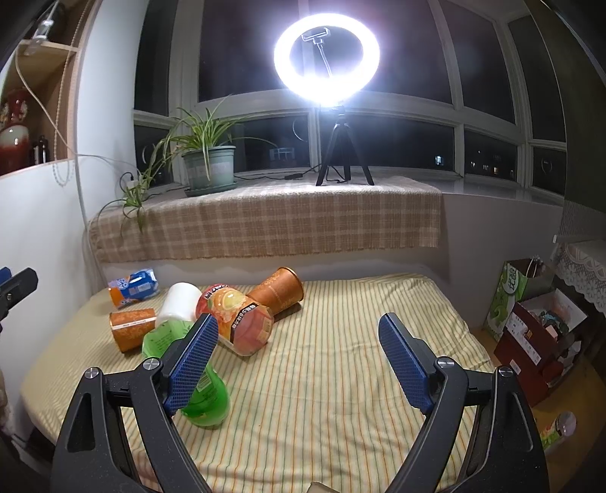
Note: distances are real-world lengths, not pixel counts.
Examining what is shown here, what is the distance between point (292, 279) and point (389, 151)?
1.07 meters

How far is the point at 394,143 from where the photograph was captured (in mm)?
1103

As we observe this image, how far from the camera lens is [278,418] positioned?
212 millimetres

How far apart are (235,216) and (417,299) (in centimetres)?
39.2

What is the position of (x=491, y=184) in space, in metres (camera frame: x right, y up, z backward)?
(1.281, 0.452, -1.114)

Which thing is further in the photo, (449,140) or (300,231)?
(449,140)

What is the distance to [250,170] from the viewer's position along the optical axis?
3.944 feet

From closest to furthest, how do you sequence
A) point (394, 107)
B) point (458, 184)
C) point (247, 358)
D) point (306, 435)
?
1. point (306, 435)
2. point (247, 358)
3. point (394, 107)
4. point (458, 184)

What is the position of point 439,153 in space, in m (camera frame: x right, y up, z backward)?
(0.835, 0.586, -1.110)

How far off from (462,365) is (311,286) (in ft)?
1.07

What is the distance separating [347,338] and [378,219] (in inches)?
9.99

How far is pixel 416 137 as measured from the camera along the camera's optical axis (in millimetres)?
1084

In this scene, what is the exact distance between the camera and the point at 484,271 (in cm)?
51.6

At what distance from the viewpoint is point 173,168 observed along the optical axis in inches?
41.80

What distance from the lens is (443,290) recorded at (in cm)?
53.8

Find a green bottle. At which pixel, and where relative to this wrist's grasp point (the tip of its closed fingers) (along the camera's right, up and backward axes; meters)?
(211, 401), offset (-0.091, -0.116, -0.063)

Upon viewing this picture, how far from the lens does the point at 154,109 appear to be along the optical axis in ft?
2.85
